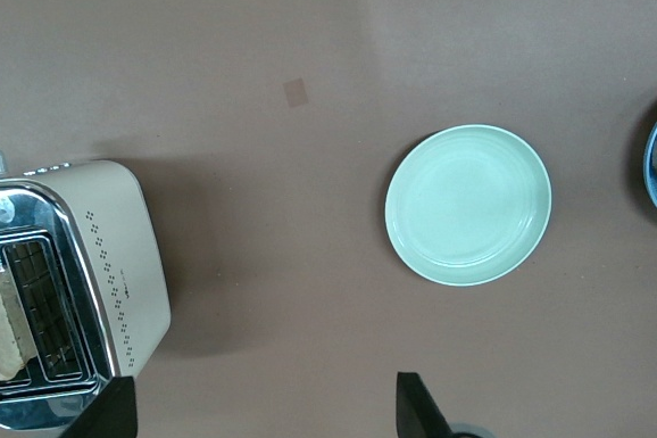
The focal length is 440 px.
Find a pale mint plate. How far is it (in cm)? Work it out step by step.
Position in the image: (468, 196)
Endpoints: (385, 205), (550, 205)
Apparent size = 550 - 385 = 165 px
Actual size ≈ 20.1 cm
Depth = focal length * actual size / apparent size = 440 * 20.1 / 165 = 53.6 cm
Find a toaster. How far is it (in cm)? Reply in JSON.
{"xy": [67, 226], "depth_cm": 38.5}
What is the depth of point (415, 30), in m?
0.51
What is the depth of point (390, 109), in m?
0.53
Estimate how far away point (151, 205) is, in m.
0.56
